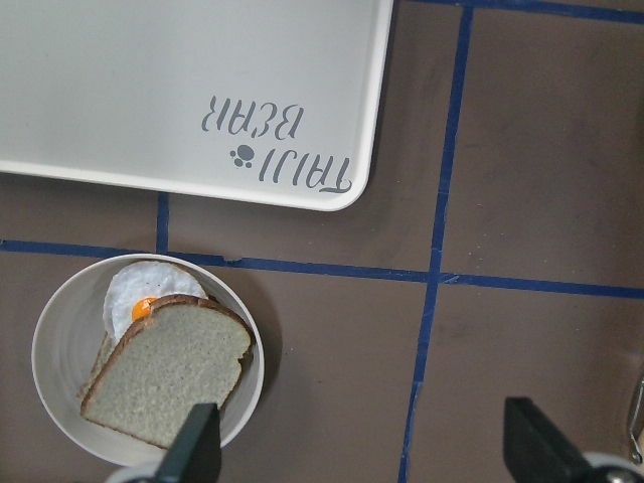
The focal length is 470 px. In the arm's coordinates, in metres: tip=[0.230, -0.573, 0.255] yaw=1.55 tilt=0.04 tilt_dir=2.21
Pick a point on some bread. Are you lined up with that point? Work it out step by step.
Bread: pixel (177, 356)
Where the gripper would land: (330, 279)
Gap right in the image ≈ -0.131 m
Gap up in the image ≈ -0.057 m
Image right, in the arm's axes = (cos(yaw), sin(yaw)) = (cos(1.55), sin(1.55)) = (0.021, 1.000)
Image up, in the arm's axes = (-sin(yaw), cos(yaw)) = (-1.000, 0.021)
Move = gap right · image right + gap up · image up = -0.131 · (0.021, 1.000) + (-0.057) · (-1.000, 0.021) = (0.054, -0.132) m
Goal = tip + move = (0.230, -0.573) + (0.054, -0.132) = (0.284, -0.705) m
Distance to move = √(0.054² + (-0.132)²) = 0.143 m
Lined up (within 0.02 m)? 0.143 ≥ 0.02, so no
